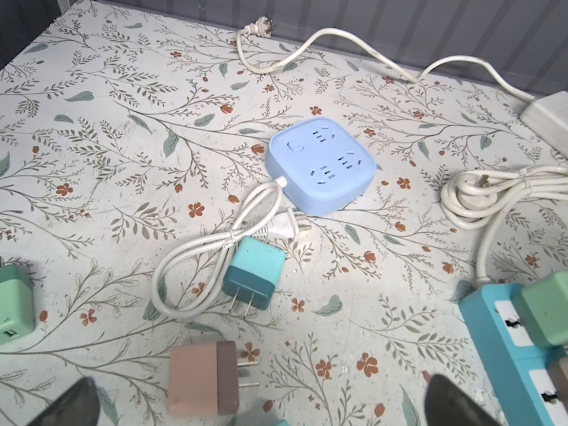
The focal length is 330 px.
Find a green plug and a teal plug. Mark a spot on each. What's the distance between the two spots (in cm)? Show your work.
Green plug: at (564, 312), depth ≈ 23.6 cm
Teal plug: at (252, 277), depth ≈ 26.2 cm
Gap across the image ≈ 22.6 cm
Depth gap = 26.2 - 23.6 = 2.6 cm
Straight-line distance = √(gap across the image² + depth gap²) = √(22.6² + 2.6²) = 22.7 cm
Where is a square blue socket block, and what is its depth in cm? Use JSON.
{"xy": [317, 155], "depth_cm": 34.3}
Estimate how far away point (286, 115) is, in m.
0.422
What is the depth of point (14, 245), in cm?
28.2
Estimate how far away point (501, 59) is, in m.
0.530
